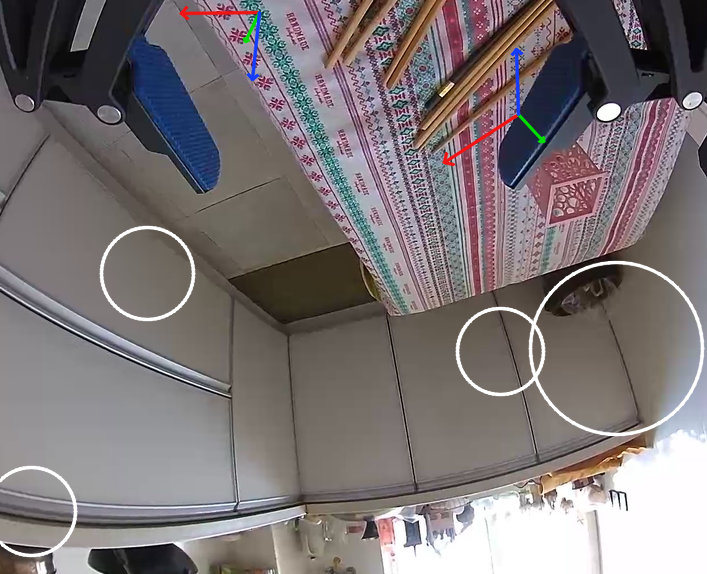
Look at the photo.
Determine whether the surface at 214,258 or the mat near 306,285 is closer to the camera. surface at 214,258
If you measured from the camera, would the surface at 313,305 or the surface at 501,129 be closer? surface at 501,129
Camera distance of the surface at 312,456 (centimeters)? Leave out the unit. 111.0
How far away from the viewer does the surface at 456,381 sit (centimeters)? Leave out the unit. 108.6
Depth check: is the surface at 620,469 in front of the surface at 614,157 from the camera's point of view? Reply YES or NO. NO
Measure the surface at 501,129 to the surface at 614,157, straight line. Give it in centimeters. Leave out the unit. 22.0
